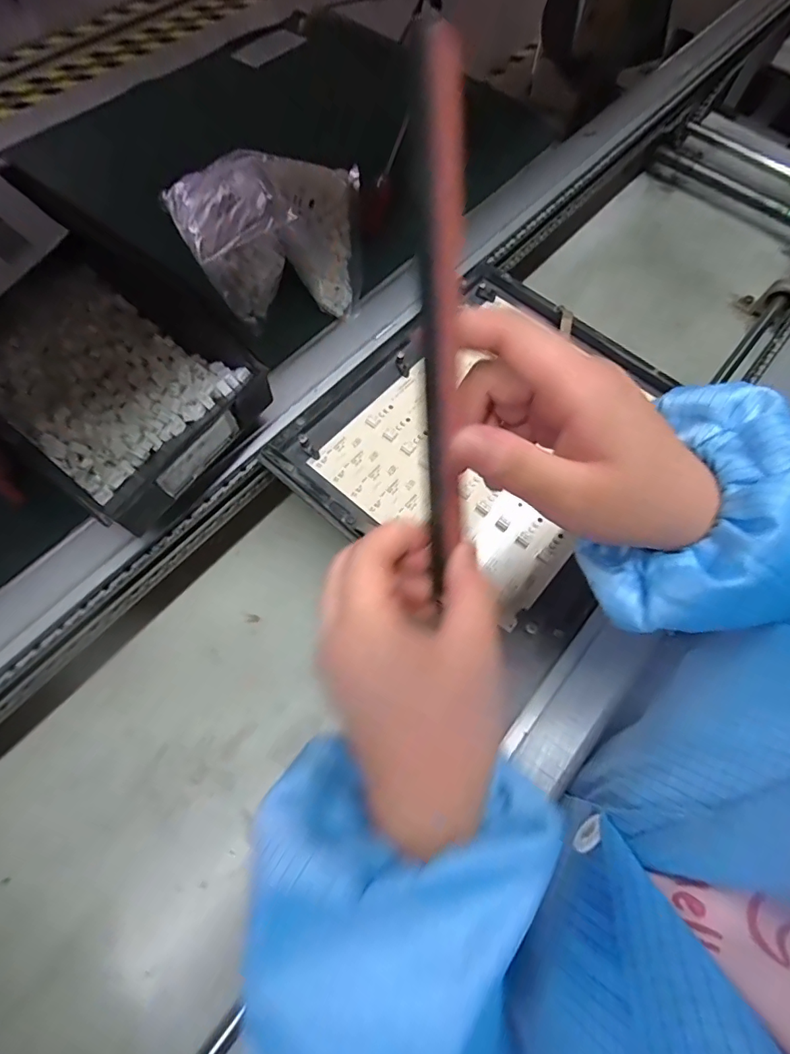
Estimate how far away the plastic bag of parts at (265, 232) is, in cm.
45.3
